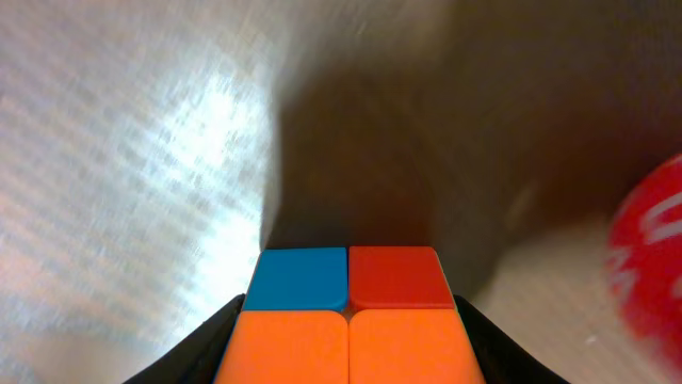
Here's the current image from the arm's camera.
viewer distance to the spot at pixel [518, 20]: 7.3 cm
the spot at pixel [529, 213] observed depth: 9.4 cm
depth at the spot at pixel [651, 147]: 8.6 cm
